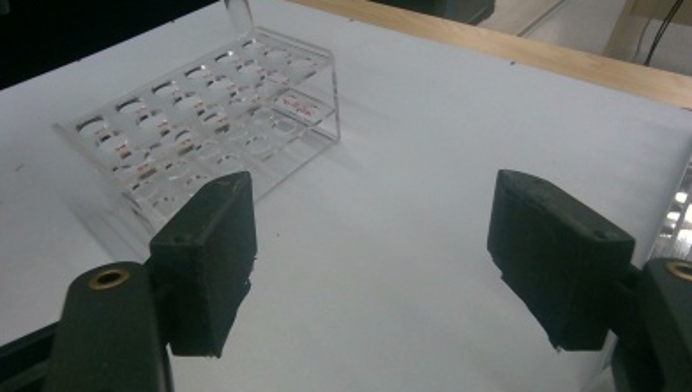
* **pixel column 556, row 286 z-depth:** 79 mm
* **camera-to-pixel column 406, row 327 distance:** 196 mm
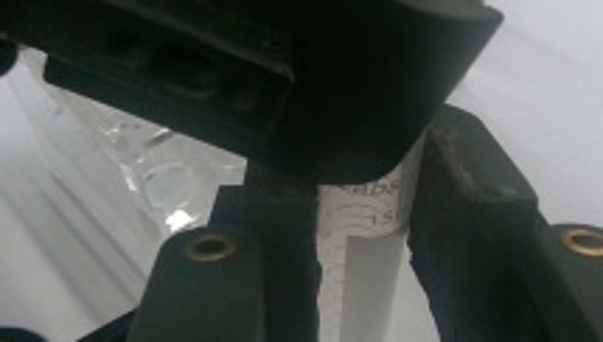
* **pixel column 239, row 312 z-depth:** 65 mm
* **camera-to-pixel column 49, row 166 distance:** 236 mm
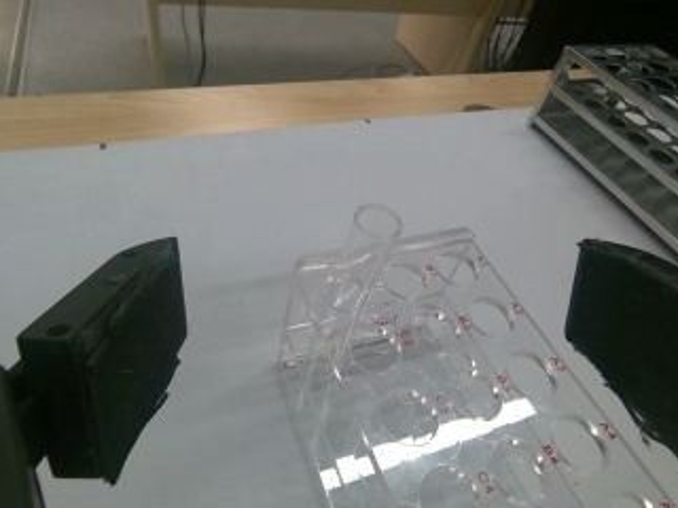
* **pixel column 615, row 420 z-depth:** 228 mm
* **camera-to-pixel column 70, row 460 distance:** 64 mm
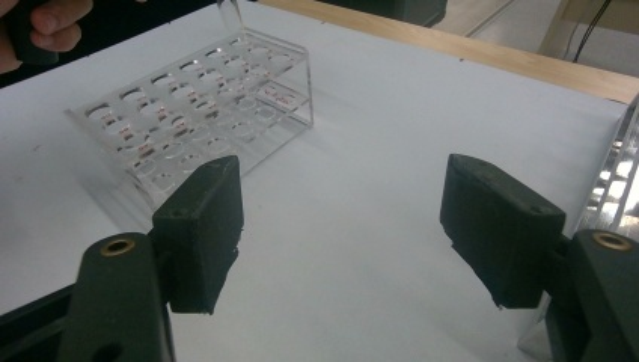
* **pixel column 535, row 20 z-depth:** 1979 mm
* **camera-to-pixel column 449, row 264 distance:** 202 mm
